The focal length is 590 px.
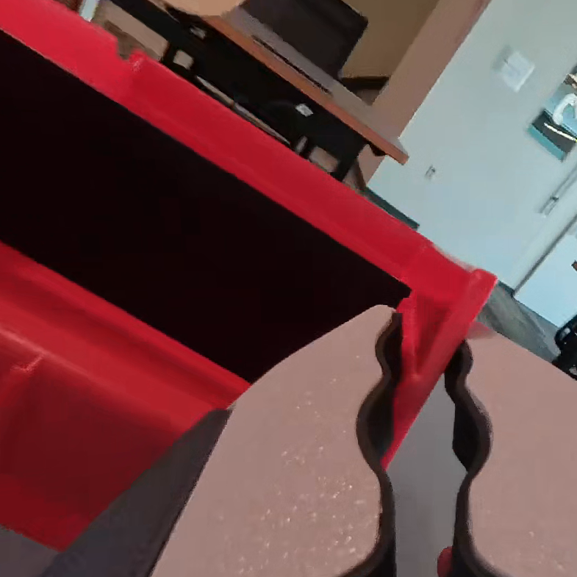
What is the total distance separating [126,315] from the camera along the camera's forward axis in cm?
26.9

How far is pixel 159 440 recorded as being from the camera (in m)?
0.126

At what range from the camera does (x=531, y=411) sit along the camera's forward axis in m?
0.088

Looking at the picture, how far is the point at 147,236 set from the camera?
0.261 meters

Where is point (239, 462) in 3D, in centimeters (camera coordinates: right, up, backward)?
(-0.6, -2.6, -8.7)

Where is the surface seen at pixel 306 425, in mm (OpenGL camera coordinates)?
(3, -22, -92)

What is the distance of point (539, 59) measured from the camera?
14.633 ft

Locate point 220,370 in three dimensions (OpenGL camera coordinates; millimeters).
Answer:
(-26, -37, -264)

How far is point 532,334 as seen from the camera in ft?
14.669

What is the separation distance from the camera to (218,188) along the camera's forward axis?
0.825ft

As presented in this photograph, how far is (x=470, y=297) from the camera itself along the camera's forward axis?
0.115m

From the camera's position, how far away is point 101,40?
32.9 cm
